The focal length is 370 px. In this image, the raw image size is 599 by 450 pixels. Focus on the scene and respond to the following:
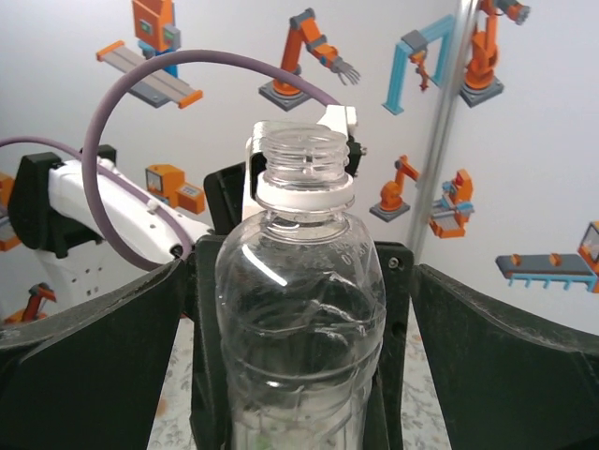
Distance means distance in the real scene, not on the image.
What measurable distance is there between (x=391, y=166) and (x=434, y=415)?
0.57 m

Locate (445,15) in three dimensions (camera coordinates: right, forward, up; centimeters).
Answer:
(32.3, 81.4, 46.4)

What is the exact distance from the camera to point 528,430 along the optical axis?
7.4 cm

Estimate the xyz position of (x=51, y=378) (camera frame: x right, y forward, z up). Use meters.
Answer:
(-0.048, 0.070, -0.030)

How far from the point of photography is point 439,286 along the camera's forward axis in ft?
0.39

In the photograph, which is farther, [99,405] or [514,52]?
[514,52]

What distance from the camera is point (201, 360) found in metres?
0.17

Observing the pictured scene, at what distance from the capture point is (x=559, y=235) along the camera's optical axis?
2.238 ft

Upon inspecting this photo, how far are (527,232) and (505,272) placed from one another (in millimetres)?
105

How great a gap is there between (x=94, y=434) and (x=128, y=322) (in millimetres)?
27

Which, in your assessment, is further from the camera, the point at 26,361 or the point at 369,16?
the point at 369,16

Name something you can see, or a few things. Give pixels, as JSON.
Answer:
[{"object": "white collar ring", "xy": [304, 195]}]

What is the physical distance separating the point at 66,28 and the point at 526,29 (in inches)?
33.24

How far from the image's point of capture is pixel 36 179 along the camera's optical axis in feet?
1.26

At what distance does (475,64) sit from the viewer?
81.9 cm

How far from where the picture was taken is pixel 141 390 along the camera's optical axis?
109 mm

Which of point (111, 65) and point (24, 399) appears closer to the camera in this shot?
point (24, 399)

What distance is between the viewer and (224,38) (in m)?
0.69
